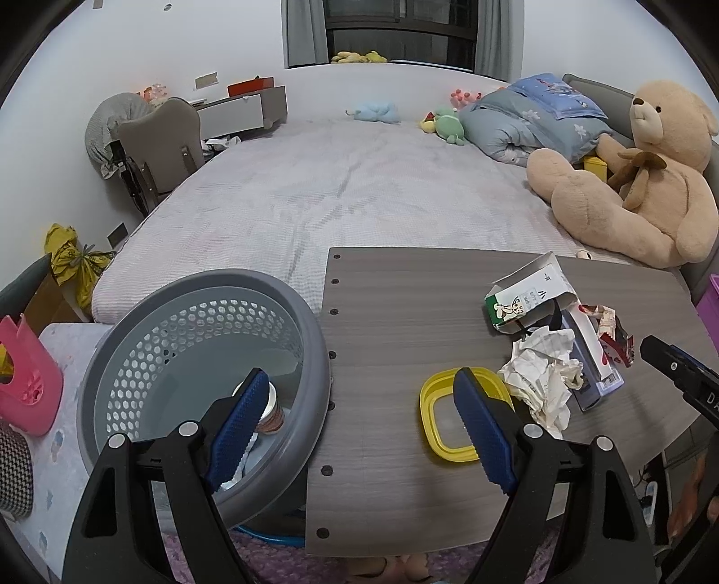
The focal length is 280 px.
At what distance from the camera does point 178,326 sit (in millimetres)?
287

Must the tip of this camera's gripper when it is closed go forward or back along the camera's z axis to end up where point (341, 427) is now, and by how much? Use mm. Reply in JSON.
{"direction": "forward", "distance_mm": 57}

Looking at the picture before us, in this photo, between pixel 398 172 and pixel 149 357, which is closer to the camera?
pixel 149 357

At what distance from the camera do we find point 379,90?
126.1 centimetres

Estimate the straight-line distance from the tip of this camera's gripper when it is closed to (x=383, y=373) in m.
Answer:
0.091

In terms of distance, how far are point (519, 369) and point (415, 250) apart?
0.191 meters

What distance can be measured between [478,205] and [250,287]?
1.960ft

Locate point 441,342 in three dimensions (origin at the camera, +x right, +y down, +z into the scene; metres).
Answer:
(0.072, 0.032, 0.237)

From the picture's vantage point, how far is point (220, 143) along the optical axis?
108.6 centimetres

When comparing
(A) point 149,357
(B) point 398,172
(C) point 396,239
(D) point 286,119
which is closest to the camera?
(A) point 149,357

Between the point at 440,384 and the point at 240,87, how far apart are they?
166.7 centimetres

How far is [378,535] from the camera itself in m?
0.133

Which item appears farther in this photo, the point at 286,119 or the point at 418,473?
the point at 286,119

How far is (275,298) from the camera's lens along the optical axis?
251 millimetres

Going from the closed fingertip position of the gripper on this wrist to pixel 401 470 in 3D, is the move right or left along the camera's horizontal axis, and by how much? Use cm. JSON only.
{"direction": "right", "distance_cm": 2.8}

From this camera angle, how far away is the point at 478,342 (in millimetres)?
235

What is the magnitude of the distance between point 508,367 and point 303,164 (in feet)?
2.807

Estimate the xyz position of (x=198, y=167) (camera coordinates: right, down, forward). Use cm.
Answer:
(-76.6, -65.7, 102.1)

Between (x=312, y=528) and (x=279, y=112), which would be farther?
(x=279, y=112)

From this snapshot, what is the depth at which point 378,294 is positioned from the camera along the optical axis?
27.6 cm

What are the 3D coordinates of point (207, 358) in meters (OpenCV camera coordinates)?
(-0.206, 0.070, 0.326)

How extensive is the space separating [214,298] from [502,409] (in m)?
0.303

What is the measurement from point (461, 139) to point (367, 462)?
137.5 centimetres

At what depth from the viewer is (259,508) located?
0.122 meters

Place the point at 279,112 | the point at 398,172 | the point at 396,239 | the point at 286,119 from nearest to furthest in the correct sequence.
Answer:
the point at 396,239 < the point at 398,172 < the point at 279,112 < the point at 286,119

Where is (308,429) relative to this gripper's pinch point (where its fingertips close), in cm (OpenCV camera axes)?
(-3.2, 4.1, 2.5)

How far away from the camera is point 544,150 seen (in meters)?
0.640
